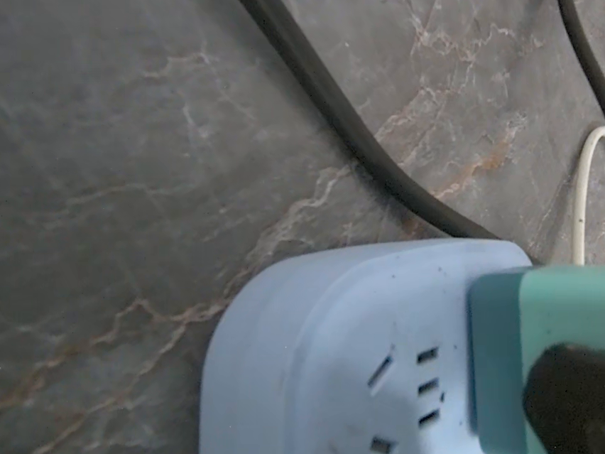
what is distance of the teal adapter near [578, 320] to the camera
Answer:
85 millimetres.
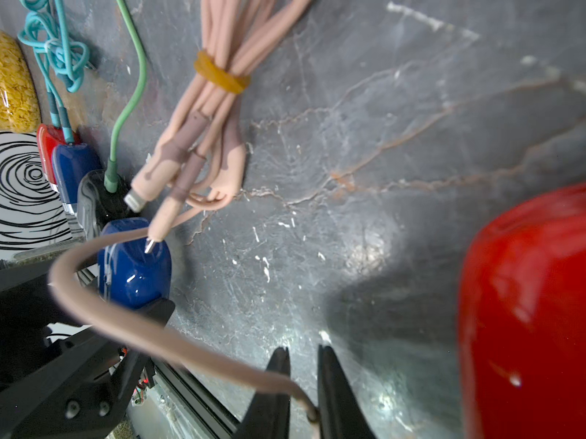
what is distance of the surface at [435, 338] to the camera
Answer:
75 millimetres.
